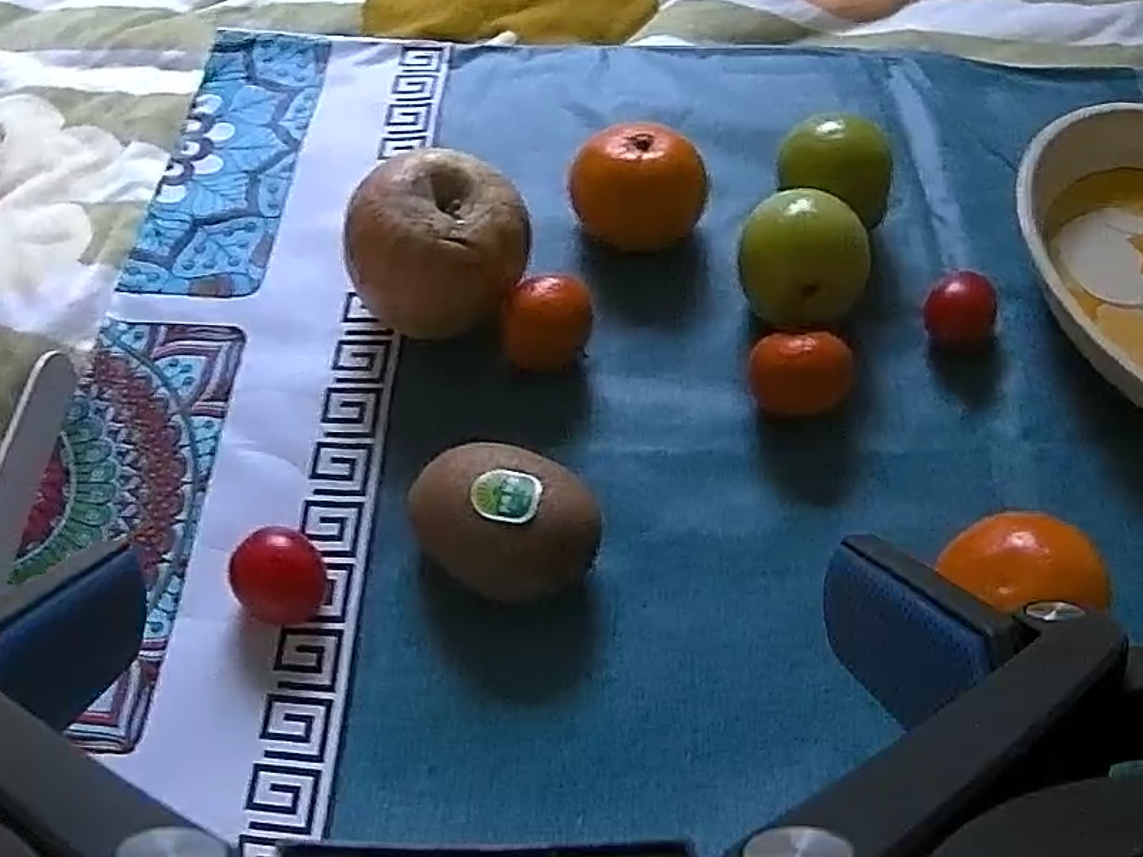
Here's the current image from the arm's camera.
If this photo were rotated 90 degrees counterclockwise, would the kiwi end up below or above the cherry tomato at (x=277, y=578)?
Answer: above
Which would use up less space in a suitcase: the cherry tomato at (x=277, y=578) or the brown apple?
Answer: the cherry tomato
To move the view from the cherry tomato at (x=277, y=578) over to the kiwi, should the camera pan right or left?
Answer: right
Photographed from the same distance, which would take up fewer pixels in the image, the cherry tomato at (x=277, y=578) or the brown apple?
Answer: the cherry tomato
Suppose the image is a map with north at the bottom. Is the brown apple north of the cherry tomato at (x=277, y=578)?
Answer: no
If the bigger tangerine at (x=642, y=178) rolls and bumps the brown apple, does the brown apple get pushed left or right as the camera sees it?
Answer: left
